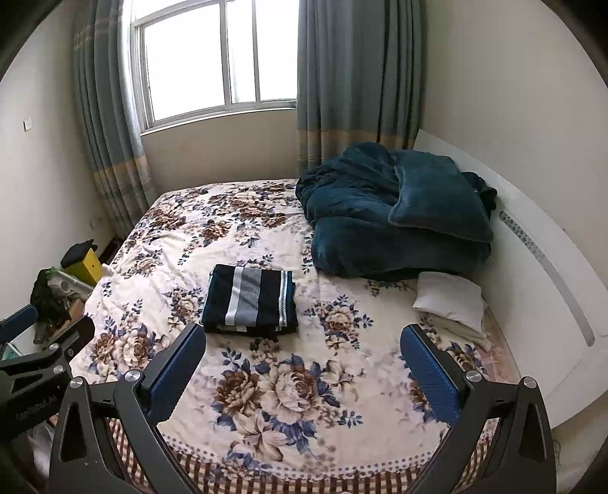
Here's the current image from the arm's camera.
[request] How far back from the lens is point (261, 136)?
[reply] 1.513 m
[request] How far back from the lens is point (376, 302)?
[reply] 0.815 m
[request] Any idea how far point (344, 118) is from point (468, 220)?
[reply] 1.105 m
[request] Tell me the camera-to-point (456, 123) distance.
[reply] 0.964 m
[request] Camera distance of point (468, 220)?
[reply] 0.672 m
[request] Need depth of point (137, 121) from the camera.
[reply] 1.236 m
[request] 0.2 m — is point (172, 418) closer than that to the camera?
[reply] No
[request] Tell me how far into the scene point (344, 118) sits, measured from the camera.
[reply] 1.348 m
